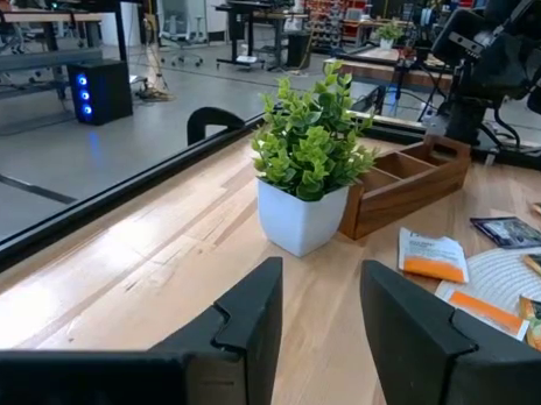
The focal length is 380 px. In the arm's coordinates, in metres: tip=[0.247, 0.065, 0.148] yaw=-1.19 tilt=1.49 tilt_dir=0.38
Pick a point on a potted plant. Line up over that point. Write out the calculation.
Potted plant: at (311, 161)
Where the gripper would land: below the image
Error right in the image ≈ 0.005 m
Error up in the image ≈ 0.208 m
Image right, in the arm's axes = (cos(yaw), sin(yaw)) = (cos(-1.19), sin(-1.19)) = (0.372, -0.928)
Image up, in the arm's axes = (-sin(yaw), cos(yaw)) = (0.928, 0.372)
Move = error right · image right + error up · image up = 0.005 · (0.372, -0.928) + 0.208 · (0.928, 0.372) = (0.195, 0.073) m
Goal = tip + move = (0.247, 0.065) + (0.195, 0.073) = (0.442, 0.138) m
Distance to move = √(0.195² + 0.073²) = 0.208 m
Lined up before moving (within 0.02 m)? 0.208 ≥ 0.02, so no
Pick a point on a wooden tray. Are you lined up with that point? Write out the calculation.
Wooden tray: at (402, 191)
Where the gripper would land: below the image
Error right in the image ≈ 0.121 m
Error up in the image ≈ 0.321 m
Image right, in the arm's axes = (cos(yaw), sin(yaw)) = (cos(-1.19), sin(-1.19)) = (0.372, -0.928)
Image up, in the arm's axes = (-sin(yaw), cos(yaw)) = (0.928, 0.372)
Move = error right · image right + error up · image up = 0.121 · (0.372, -0.928) + 0.321 · (0.928, 0.372) = (0.343, 0.007) m
Goal = tip + move = (0.247, 0.065) + (0.343, 0.007) = (0.590, 0.072) m
Distance to move = √(0.343² + 0.007²) = 0.343 m
Lined up (within 0.02 m)? 0.343 ≥ 0.02, so no
